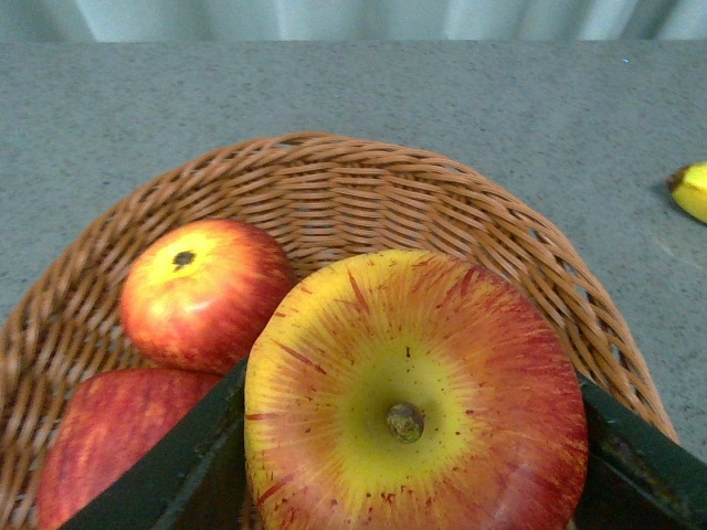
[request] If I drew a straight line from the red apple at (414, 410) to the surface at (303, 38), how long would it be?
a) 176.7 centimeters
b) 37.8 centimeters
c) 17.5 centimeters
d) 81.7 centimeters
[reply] b)
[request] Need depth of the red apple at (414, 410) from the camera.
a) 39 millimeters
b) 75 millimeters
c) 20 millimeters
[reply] b)
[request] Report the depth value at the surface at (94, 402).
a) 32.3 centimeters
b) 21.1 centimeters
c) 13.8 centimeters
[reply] c)
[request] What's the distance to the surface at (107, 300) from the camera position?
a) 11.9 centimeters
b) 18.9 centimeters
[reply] b)
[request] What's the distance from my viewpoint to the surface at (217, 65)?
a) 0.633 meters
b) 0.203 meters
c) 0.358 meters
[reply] c)
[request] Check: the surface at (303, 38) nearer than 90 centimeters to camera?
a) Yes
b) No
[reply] a)
